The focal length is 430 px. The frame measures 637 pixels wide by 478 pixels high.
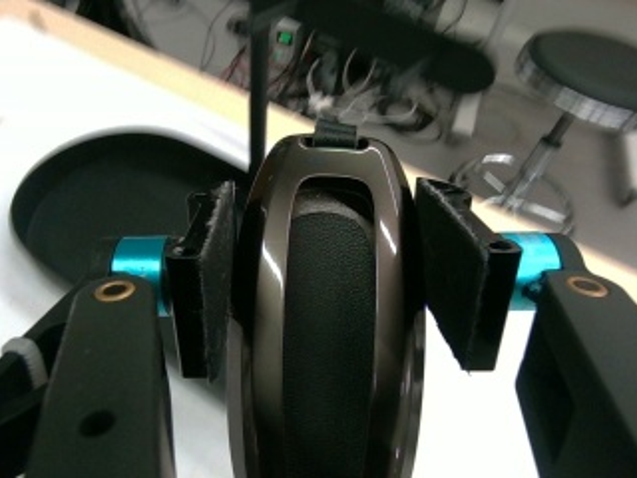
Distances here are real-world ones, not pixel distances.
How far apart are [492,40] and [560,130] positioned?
0.80m

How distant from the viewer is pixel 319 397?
3.65 inches

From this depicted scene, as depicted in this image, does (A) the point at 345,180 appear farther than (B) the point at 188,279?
Yes

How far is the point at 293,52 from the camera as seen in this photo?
1.53 meters

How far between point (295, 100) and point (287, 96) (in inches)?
1.18

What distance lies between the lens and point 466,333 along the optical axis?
86mm

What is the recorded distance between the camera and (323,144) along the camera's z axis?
0.11m

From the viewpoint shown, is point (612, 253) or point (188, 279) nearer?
point (188, 279)

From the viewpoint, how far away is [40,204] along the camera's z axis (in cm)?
32.3

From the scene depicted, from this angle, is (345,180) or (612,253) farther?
(612,253)

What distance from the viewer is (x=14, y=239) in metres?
0.30

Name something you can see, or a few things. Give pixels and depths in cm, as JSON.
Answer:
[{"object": "car key fob", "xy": [327, 329], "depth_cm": 9.4}]

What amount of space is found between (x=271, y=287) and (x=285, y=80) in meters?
1.46

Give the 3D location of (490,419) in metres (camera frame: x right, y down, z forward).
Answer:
(0.107, 0.113, 0.278)

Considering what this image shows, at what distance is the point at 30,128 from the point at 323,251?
0.41 m

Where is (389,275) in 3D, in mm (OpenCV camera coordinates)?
(16, 8, 98)

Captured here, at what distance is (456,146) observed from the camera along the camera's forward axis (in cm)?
152.1

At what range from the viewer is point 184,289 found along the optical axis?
0.08 m
